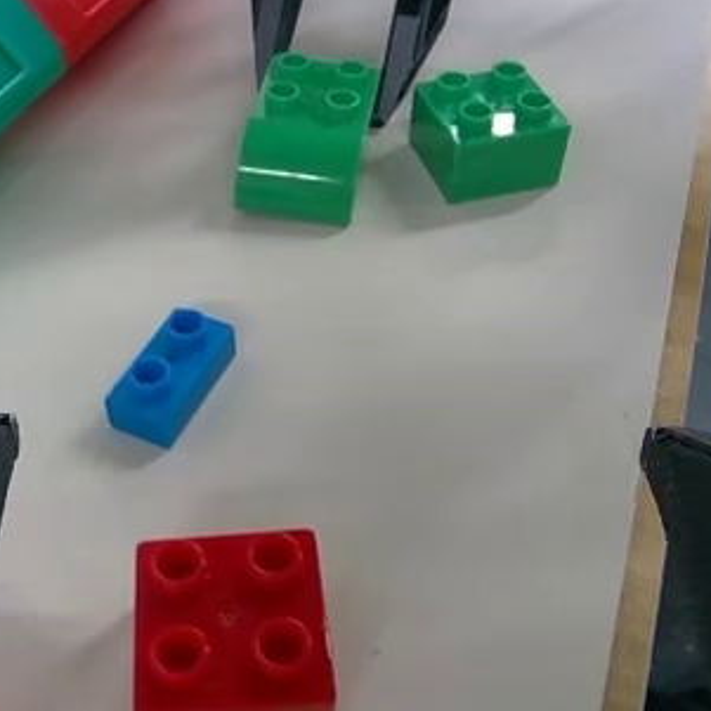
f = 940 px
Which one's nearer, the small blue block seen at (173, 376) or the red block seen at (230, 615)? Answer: the red block
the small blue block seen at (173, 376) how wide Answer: 1.7cm
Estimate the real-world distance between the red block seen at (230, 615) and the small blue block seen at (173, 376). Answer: 6.3cm
